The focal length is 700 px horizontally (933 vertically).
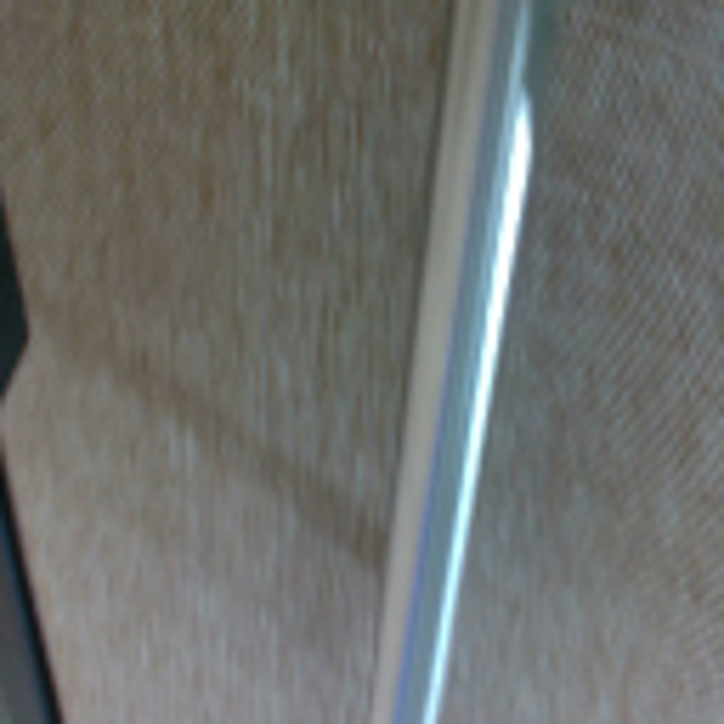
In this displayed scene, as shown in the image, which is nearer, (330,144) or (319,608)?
(330,144)

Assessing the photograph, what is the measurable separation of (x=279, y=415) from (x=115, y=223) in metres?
0.037

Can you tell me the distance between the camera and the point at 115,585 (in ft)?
0.528

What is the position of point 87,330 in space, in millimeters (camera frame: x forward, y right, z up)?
(132, -52, 4)

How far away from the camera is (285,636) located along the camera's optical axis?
0.491 feet

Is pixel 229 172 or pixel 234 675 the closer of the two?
pixel 229 172

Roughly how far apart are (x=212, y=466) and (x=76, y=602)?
58mm

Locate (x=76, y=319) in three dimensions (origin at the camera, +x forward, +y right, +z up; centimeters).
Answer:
(13.2, -5.4, 0.6)

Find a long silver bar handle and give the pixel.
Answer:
(466, 342)

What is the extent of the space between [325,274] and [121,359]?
0.046m

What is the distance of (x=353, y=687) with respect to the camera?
14.9 centimetres

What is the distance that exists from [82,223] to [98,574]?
68 mm

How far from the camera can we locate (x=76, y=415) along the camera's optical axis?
142 millimetres

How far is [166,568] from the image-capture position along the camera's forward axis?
0.502ft

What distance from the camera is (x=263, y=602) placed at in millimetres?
148

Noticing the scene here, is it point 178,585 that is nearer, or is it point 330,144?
point 330,144

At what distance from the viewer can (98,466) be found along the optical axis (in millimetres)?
146

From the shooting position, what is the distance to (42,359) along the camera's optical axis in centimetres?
13.9
